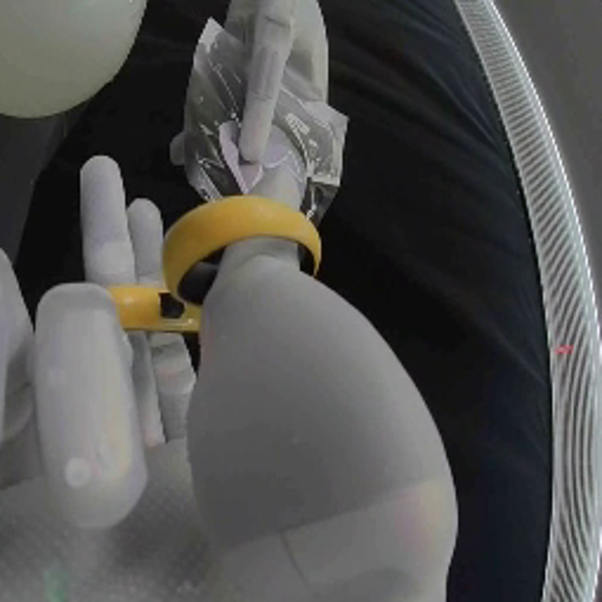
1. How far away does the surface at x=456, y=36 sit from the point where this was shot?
142.0 cm.
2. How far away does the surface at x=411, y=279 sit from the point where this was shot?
93.8 cm.
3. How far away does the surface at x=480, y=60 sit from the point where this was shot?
142.0 cm.
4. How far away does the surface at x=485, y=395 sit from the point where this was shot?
99.2 cm.
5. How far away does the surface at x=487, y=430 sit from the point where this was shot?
97.6 cm.
